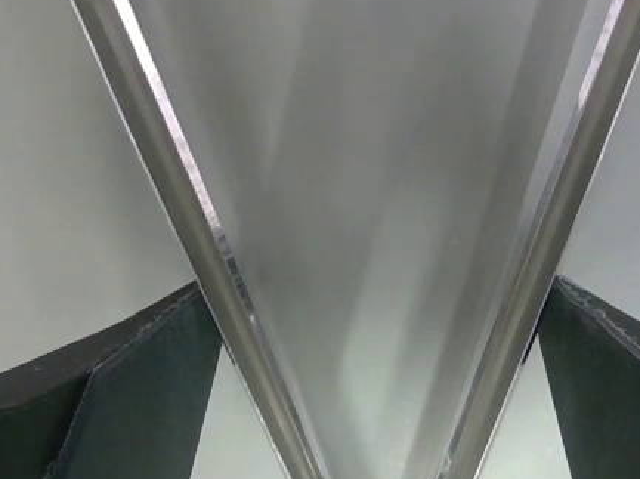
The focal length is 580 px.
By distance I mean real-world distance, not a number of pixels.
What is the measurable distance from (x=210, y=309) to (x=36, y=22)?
76 mm

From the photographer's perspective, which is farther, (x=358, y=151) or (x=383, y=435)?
(x=383, y=435)

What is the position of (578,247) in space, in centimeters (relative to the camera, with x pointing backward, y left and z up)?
(-14.1, -6.5, -0.2)

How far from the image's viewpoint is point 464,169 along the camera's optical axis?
13.6cm

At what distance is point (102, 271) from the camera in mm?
157

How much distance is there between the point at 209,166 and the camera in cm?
14.2

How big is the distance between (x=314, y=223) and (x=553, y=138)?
0.202ft

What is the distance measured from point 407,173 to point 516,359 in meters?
0.06

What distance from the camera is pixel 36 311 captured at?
0.537 ft

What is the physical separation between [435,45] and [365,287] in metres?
0.06

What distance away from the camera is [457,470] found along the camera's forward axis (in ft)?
0.56

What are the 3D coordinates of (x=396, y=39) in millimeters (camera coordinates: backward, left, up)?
(-126, -17, 45)

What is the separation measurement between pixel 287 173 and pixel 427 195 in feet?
0.11

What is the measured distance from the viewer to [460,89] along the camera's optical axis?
0.423 ft

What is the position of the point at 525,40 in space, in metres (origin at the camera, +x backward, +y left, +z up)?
(-0.123, -0.046, 0.044)

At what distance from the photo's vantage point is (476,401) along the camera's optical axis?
159 millimetres

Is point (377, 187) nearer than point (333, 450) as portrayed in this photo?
Yes

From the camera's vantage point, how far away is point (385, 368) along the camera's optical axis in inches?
6.30

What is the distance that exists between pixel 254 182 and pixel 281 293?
0.03 m

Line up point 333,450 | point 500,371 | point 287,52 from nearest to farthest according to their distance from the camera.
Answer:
point 287,52, point 500,371, point 333,450

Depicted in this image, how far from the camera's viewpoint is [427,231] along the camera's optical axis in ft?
0.47

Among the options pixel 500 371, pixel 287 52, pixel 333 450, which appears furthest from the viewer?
pixel 333 450
